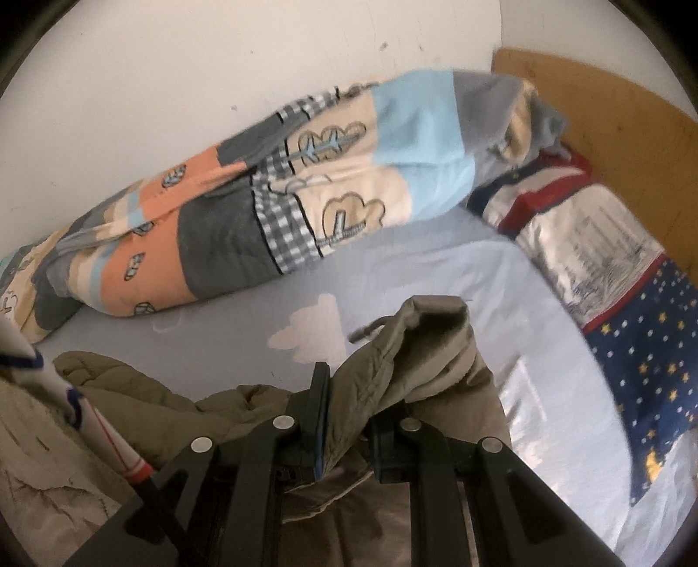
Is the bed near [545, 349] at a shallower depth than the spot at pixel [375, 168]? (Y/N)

Y.

